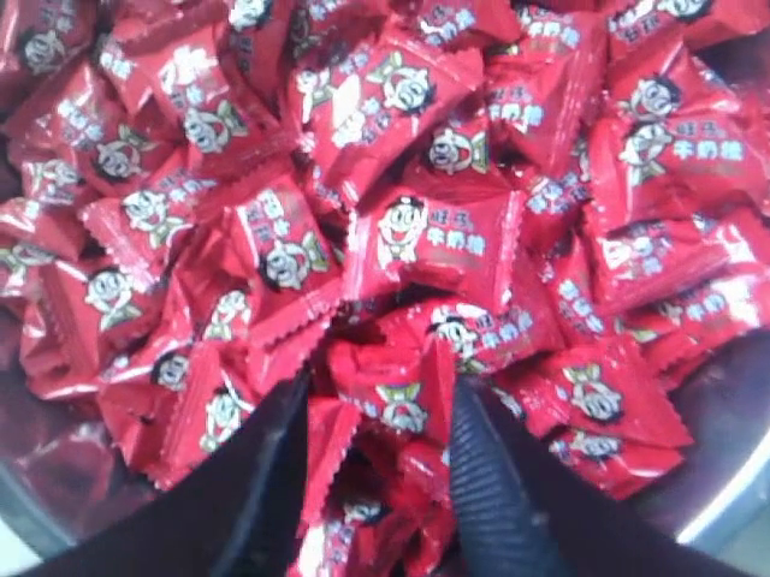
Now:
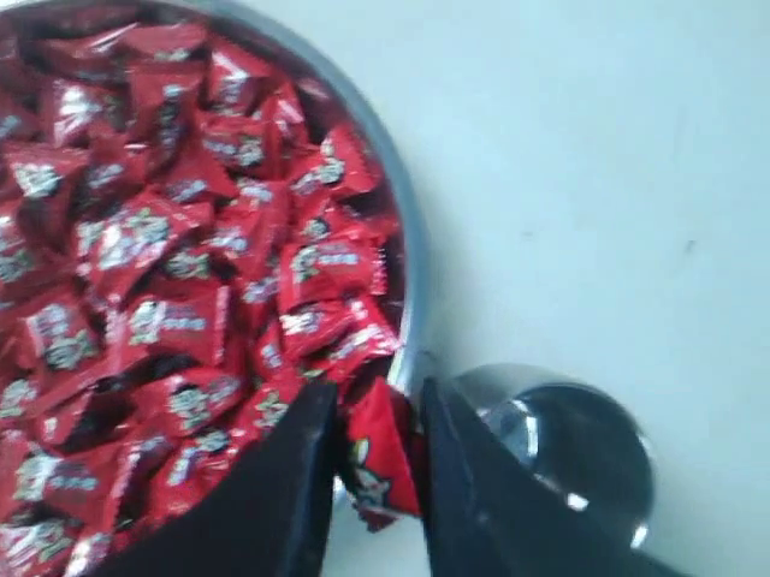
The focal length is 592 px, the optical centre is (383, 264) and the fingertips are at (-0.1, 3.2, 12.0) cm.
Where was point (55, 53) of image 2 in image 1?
out of view
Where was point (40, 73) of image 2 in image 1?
out of view
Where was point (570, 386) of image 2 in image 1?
out of view
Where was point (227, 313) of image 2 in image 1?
[519, 231]
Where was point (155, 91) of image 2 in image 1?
out of view
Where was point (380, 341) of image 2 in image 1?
out of view
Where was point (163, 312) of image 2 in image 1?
[425, 219]
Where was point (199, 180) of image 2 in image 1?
[464, 10]
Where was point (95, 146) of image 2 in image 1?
out of view
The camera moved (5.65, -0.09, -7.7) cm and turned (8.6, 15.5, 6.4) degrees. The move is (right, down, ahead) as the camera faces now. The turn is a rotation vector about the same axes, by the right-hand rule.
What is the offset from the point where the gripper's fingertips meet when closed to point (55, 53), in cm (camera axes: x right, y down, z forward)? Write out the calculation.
In image 1: out of view, so can't triangulate
Depth: about 22.9 cm
Right of the camera: about -12.5 cm
Down from the camera: about -8.1 cm
From the fingertips = (right, down, depth) - fingertips = (-12.5, -8.1, 22.9) - (-0.1, 3.2, 12.0) = (-12.4, -11.3, 10.9) cm
Between the fingers? no
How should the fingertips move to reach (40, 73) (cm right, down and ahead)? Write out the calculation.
In image 1: out of view, so can't triangulate
Depth: about 23.2 cm
Right of the camera: about -13.3 cm
Down from the camera: about -7.4 cm
From the fingertips = (right, down, depth) - fingertips = (-13.3, -7.4, 23.2) - (-0.1, 3.2, 12.0) = (-13.2, -10.6, 11.2) cm
Between the fingers? no
